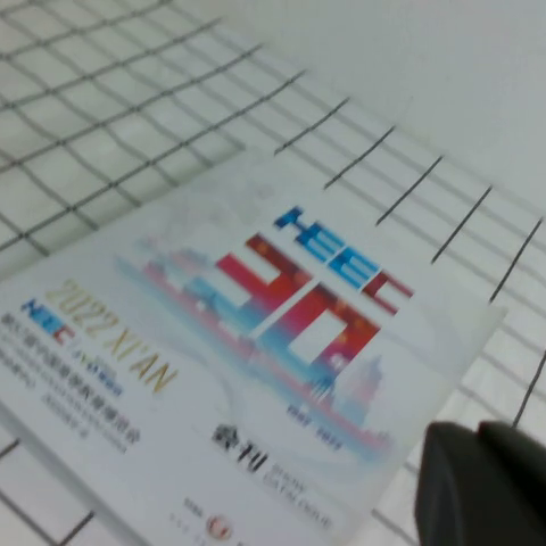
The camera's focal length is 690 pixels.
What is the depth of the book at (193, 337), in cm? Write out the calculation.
Actual size ~ 21.3 cm
Endpoints: (69, 248), (390, 479)
Apparent size = sqrt((390 - 69)**2 + (479 - 248)**2) = 395 px
Depth = focal length * actual size / apparent size = 690 * 21.3 / 395 = 37.2 cm
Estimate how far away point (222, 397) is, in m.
0.356
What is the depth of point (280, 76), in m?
0.613
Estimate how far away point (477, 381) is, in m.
0.430
